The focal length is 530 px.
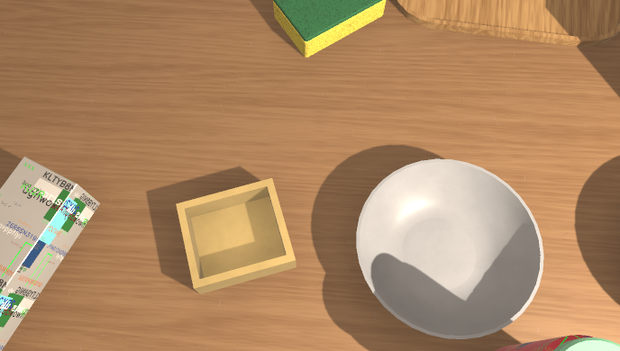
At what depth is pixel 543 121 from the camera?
0.60 meters

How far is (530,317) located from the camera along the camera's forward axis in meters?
0.52

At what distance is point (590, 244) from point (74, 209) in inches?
20.45

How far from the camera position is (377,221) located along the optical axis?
53.5 centimetres

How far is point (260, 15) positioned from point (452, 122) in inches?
10.39

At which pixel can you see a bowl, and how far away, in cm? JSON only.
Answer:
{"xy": [450, 248], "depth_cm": 54.3}

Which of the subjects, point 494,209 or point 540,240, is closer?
point 540,240

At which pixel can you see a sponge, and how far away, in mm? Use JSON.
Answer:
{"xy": [329, 5], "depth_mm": 609}

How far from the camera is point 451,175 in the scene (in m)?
0.54

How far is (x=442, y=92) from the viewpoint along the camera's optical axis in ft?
2.01

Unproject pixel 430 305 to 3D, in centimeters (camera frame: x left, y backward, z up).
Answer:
(-11.5, -51.7, -12.5)

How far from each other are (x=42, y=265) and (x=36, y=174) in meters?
0.09

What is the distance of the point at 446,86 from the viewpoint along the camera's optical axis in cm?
61.5

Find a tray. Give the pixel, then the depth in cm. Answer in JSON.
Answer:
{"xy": [235, 236], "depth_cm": 54.7}

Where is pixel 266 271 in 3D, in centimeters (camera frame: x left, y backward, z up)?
(4.3, -51.6, -9.4)

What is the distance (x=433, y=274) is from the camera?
1.752 ft

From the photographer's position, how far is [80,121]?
1.960 feet

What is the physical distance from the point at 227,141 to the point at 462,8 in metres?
0.33
